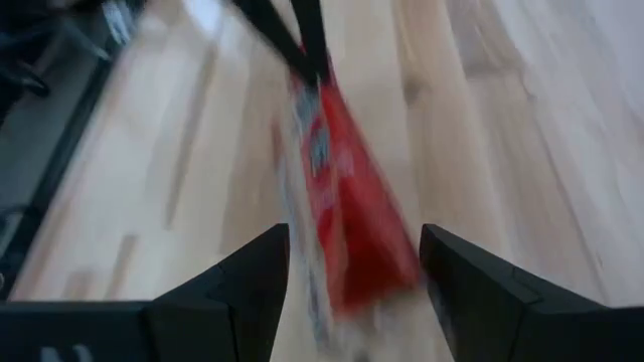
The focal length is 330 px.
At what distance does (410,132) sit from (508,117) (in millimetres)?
58

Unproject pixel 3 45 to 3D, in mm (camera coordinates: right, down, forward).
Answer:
(-1940, -833, 1959)

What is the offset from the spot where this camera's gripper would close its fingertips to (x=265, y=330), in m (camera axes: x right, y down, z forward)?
(-0.025, 0.017, -0.030)

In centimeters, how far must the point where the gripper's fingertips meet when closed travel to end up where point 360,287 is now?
1.8

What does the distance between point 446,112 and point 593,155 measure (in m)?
0.081

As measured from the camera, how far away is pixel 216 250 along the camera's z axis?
214 mm

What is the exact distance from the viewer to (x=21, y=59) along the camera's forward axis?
2.142 meters

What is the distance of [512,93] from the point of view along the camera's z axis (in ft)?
0.658

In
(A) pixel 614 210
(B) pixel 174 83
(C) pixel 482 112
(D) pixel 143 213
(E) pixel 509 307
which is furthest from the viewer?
(B) pixel 174 83

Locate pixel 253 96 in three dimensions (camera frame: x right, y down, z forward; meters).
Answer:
(-0.062, -0.075, 0.281)

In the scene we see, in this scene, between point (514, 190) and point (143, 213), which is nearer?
point (514, 190)

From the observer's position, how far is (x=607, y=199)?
155mm

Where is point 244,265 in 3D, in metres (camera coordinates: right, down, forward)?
(-0.018, 0.019, 0.074)

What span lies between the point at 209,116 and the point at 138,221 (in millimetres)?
105

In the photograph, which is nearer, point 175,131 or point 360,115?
point 360,115

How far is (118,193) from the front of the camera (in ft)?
0.903

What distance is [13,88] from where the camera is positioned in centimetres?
202.0

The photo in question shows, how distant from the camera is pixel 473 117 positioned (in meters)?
0.202

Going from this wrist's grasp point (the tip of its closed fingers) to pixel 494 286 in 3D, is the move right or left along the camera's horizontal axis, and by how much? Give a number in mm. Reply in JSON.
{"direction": "right", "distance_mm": 24}

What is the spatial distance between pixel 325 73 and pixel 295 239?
10.6 centimetres

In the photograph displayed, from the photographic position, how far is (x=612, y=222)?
149mm

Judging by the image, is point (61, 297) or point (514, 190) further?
point (61, 297)

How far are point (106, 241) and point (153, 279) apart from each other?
6.5 cm

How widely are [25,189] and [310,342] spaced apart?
1.048 feet

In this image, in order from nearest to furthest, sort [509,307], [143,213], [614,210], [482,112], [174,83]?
[509,307], [614,210], [482,112], [143,213], [174,83]

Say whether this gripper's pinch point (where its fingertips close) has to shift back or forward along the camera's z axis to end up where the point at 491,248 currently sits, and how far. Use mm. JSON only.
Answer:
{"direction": "forward", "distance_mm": 52}

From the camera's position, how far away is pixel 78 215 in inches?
10.92
